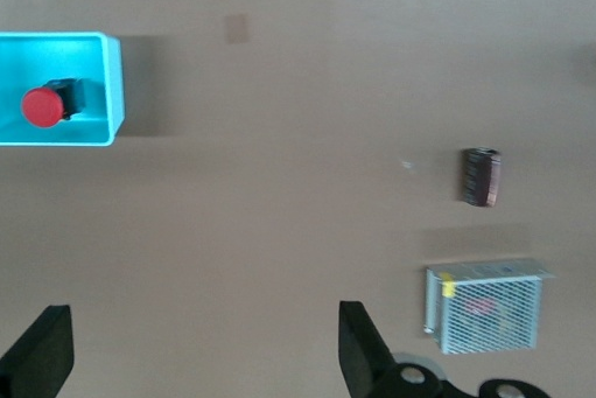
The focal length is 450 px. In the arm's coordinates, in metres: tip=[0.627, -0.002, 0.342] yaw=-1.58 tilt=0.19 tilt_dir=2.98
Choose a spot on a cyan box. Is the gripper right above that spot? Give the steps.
Cyan box: at (1, 67)
Spot straight below the gripper: (236, 111)
Error right in the picture ≈ -0.253 m
Error up in the picture ≈ 0.055 m
Picture right, in the arm's axes = (cos(yaw), sin(yaw)) = (cos(-1.58), sin(-1.58)) = (-0.009, -1.000)
Picture up, in the arm's axes = (-sin(yaw), cos(yaw)) = (1.000, -0.009)
Move = error right · picture right + error up · picture up = -0.253 · (-0.009, -1.000) + 0.055 · (1.000, -0.009) = (0.057, 0.253) m
Target = tip + move = (0.627, -0.002) + (0.057, 0.253) = (0.684, 0.251) m
Distance to move = √(0.057² + 0.253²) = 0.259 m
Lined up (within 0.02 m)? 0.259 ≥ 0.02, so no
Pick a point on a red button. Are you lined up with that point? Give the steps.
Red button: at (42, 107)
Spot straight below the gripper: (236, 111)
Error right in the picture ≈ -0.181 m
Error up in the picture ≈ 0.022 m
Picture right, in the arm's axes = (cos(yaw), sin(yaw)) = (cos(-1.58), sin(-1.58)) = (-0.009, -1.000)
Picture up, in the arm's axes = (-sin(yaw), cos(yaw)) = (1.000, -0.009)
Move = error right · picture right + error up · picture up = -0.181 · (-0.009, -1.000) + 0.022 · (1.000, -0.009) = (0.024, 0.181) m
Target = tip + move = (0.627, -0.002) + (0.024, 0.181) = (0.651, 0.179) m
Distance to move = √(0.024² + 0.181²) = 0.183 m
Lined up (within 0.02 m)? 0.183 ≥ 0.02, so no
